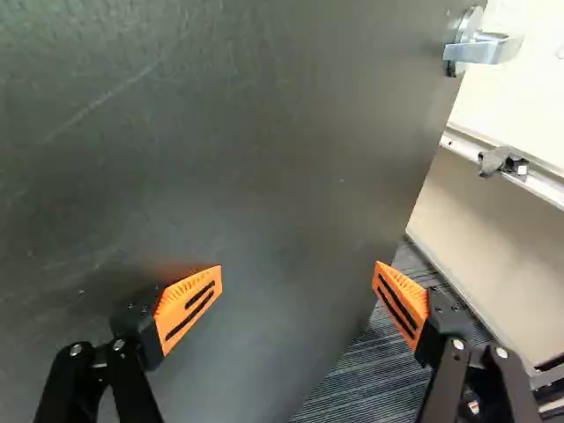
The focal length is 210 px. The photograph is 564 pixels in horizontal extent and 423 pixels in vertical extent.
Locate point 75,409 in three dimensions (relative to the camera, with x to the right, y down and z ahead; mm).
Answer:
(-83, 73, 76)

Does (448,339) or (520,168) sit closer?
(448,339)

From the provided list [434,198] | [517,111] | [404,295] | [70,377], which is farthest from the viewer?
[434,198]

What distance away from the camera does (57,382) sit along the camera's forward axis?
0.274 ft

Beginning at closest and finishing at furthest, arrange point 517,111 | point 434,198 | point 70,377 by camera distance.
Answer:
1. point 70,377
2. point 517,111
3. point 434,198

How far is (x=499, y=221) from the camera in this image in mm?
819

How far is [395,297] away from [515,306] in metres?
1.077

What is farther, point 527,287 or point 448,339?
point 527,287

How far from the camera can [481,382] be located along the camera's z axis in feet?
0.326

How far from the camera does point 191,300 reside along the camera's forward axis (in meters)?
0.151

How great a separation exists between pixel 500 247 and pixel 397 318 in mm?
1026

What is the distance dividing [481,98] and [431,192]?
0.532 metres

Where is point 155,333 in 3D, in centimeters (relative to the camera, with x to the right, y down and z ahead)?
(-7.3, 6.1, 11.3)

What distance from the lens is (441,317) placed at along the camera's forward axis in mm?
114

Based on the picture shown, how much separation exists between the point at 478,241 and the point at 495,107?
54.6cm

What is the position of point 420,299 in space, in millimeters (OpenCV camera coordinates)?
(81, 49, 129)

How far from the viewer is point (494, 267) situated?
0.854m

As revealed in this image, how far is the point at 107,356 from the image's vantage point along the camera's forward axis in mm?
98

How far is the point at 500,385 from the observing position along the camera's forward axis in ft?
0.276

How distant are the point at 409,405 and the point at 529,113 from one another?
1016mm

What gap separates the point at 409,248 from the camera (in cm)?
128.4

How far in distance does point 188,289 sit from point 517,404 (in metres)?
0.172

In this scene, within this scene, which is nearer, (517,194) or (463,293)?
(517,194)
